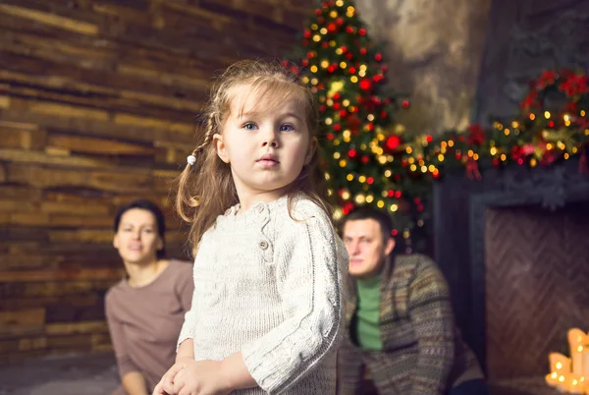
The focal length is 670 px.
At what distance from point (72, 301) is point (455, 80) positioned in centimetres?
378

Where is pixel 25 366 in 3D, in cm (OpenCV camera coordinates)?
(-193, 120, 483)

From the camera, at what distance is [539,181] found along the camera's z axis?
4.79 meters

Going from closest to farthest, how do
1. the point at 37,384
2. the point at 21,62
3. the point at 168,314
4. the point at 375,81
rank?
the point at 168,314 → the point at 37,384 → the point at 21,62 → the point at 375,81

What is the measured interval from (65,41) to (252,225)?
14.2ft

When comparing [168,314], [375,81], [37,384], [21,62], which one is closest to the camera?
[168,314]

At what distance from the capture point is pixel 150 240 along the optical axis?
3.19 m

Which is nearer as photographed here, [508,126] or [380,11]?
[508,126]

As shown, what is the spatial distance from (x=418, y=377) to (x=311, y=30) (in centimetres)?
390

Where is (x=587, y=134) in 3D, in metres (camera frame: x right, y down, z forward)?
(1.85, -0.40, 4.27)

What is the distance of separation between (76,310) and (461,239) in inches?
123

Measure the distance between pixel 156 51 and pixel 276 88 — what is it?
461cm

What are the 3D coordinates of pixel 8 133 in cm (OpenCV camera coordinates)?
(-210, -47, 495)

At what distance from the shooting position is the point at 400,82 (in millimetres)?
6543

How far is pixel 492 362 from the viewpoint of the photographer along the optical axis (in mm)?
5145

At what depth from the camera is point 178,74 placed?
596 centimetres

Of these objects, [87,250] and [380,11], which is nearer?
[87,250]

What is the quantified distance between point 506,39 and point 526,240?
1.70 m

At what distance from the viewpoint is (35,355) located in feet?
16.8

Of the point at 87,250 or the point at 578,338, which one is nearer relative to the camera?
the point at 578,338

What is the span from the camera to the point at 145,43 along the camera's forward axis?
5.73 metres

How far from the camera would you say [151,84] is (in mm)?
5773

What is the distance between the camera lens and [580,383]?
4.11 meters
